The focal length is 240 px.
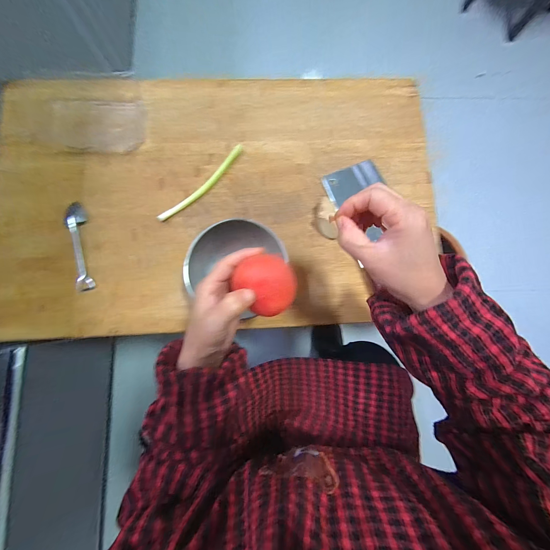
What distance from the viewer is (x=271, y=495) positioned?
0.20m

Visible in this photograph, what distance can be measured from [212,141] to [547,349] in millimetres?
1029

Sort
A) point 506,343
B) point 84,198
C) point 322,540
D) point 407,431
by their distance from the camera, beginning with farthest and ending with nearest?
point 84,198, point 407,431, point 506,343, point 322,540

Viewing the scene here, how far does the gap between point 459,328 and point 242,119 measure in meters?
0.47

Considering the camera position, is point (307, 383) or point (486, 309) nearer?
point (486, 309)

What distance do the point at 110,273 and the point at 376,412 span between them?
46.6 centimetres

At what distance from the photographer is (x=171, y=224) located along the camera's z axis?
15.91 inches

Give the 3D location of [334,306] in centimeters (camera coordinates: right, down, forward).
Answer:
(10.0, 5.2, 40.1)

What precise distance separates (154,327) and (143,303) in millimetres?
44

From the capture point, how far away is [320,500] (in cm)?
20.5

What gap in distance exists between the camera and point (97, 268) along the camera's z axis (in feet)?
1.27

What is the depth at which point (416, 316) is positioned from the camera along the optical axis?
0.21m

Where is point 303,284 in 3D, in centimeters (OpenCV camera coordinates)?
(4.8, 1.6, 40.0)

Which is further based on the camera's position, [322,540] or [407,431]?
[407,431]

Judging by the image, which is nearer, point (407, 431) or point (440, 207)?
point (407, 431)

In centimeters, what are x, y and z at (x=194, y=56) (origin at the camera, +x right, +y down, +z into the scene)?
(-36.8, -99.7, 109.2)

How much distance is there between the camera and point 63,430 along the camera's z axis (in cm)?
56.9

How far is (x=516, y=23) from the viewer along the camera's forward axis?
1.13m

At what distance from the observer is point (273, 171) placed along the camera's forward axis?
42.4 centimetres

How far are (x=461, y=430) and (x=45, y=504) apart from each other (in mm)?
824

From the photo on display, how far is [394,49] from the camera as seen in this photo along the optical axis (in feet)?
4.46

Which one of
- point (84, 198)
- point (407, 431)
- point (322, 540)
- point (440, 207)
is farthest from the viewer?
point (440, 207)

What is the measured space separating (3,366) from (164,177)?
44.8cm
